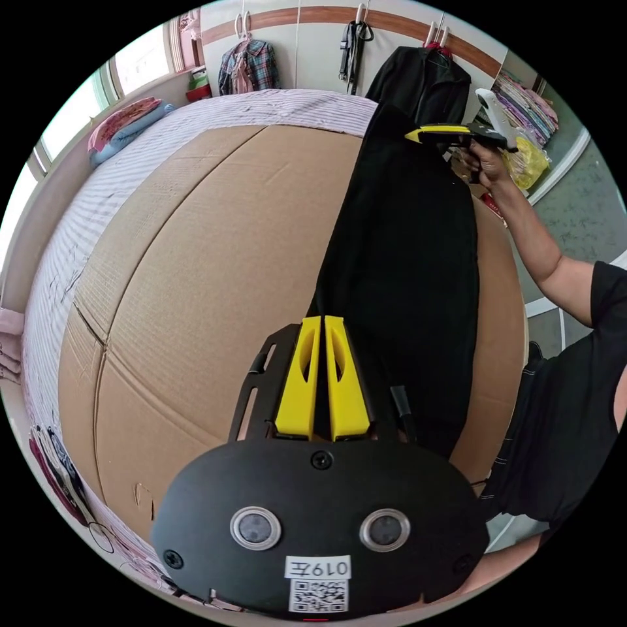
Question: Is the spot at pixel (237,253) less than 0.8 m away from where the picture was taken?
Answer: Yes.

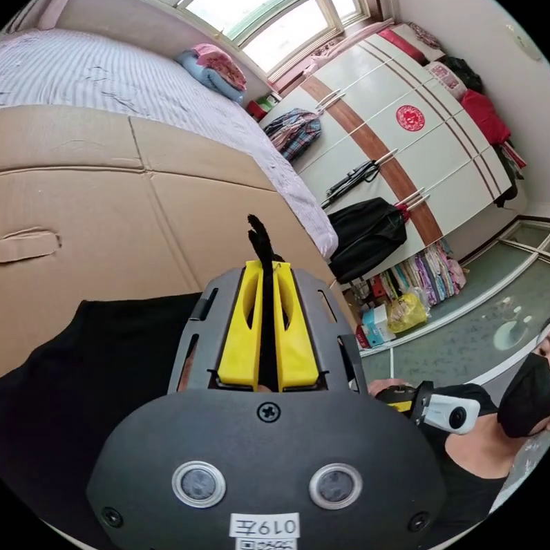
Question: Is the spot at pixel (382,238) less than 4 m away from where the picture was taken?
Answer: Yes.

